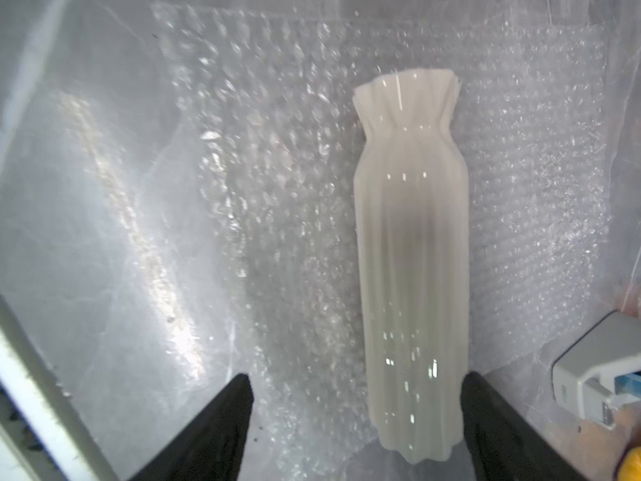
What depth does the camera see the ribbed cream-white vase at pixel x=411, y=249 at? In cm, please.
~13.1 cm
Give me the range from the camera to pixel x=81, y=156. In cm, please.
~13.0 cm
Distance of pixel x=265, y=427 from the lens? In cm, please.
~17.6 cm
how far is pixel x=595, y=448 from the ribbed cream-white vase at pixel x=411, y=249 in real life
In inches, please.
~16.1 in
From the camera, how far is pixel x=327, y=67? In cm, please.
~14.7 cm
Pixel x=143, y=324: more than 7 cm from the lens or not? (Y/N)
Y
